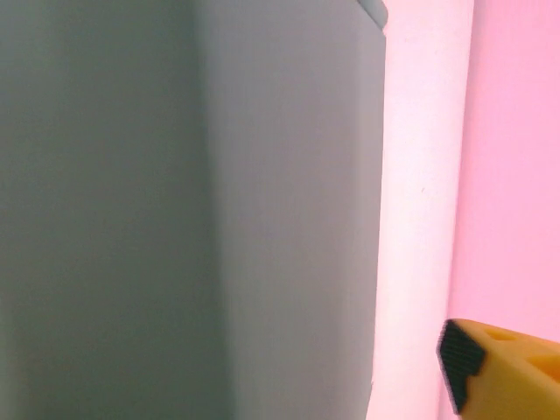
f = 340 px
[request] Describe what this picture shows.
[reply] A close-up view shows a large smooth grey surface with a rounded edge on the left, a bright pale pink and pink background on the right, and an orange and black part at the lower right edge.
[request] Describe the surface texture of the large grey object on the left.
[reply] It looks smooth and plain, with soft shading and no clear markings.
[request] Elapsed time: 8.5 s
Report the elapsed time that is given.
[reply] 8.5 s
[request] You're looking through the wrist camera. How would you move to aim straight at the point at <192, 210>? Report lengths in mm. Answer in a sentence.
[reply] The gripper is lined up with the point at <192, 210> once it moves 30 mm to the left and 25 mm up.
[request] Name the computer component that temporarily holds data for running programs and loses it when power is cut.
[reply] RAM
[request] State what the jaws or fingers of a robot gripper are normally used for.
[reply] They are normally used to grasp and hold objects.
